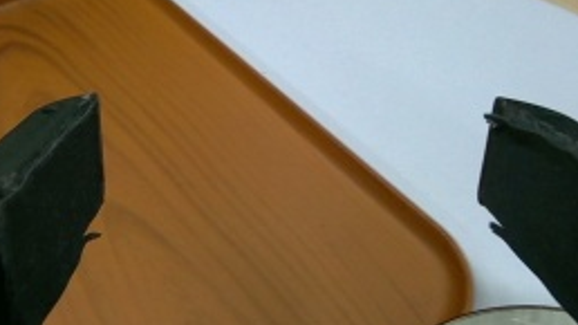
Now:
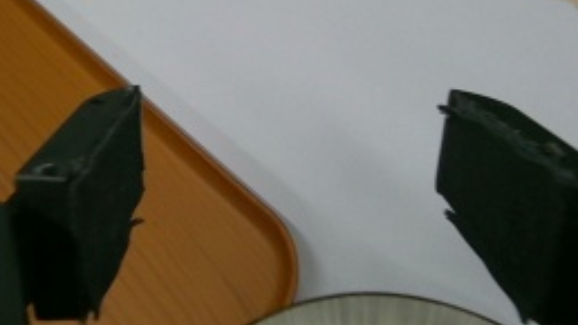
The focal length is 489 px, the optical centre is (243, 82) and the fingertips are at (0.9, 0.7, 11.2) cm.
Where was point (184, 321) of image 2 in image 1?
[361, 321]
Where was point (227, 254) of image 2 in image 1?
[393, 261]
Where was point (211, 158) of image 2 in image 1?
[371, 167]
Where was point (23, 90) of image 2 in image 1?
[181, 92]
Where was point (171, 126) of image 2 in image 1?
[328, 134]
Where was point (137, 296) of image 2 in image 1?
[313, 293]
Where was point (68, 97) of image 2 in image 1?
[223, 102]
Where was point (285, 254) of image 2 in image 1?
[455, 266]
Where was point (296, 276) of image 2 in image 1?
[471, 287]
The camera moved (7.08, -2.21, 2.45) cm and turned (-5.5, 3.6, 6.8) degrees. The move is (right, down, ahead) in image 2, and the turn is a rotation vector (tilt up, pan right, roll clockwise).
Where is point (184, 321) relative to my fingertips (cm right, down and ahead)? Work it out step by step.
Same point in image 1: (361, 321)
Lens distortion: small
Corrected for the turn = (361, 321) rotated by (5.5, -3.6, -6.8) degrees = (348, 250)
Shift in x = 348 - 184 = 164 px
Pixels from centre = 348 - 243 = 105 px
Depth = (focal length * move right - pixels from centre * move ahead) / shift = (489 * 7.08 - 105 * 2.45) / 164 = (3462.12 - 257.25) / 164 = 3204.87 / 164 = 19.5 cm
Right of the camera = (x - centre x) * depth / focal length = (184 - 243) * 19.5 / 489 = -2.4 cm
Down from the camera = (y - centre y) * depth / focal length = (321 - 82) * 19.5 / 489 = 9.5 cm
Offset = (right, down, depth) - fingertips = (-2.4, 9.5, 19.5) - (0.9, 0.7, 11.2) = (-3.3, 8.8, 8.3) cm
Would the fingertips close on that exact spot? no
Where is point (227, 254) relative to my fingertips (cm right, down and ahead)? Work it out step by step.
Same point in image 1: (393, 261)
Lens distortion: small
Corrected for the turn = (393, 261) rotated by (5.5, -3.6, -6.8) degrees = (373, 191)
Shift in x = 373 - 227 = 146 px
Pixels from centre = 373 - 243 = 130 px
Depth = (focal length * move right - pixels from centre * move ahead) / shift = (489 * 7.08 - 130 * 2.45) / 146 = (3462.12 - 318.5) / 146 = 3143.62 / 146 = 21.5 cm
Right of the camera = (x - centre x) * depth / focal length = (227 - 243) * 21.5 / 489 = -0.7 cm
Down from the camera = (y - centre y) * depth / focal length = (254 - 82) * 21.5 / 489 = 7.6 cm
Offset = (right, down, depth) - fingertips = (-0.7, 7.6, 21.5) - (0.9, 0.7, 11.2) = (-1.6, 6.9, 10.3) cm
Would the fingertips close on that exact spot? no
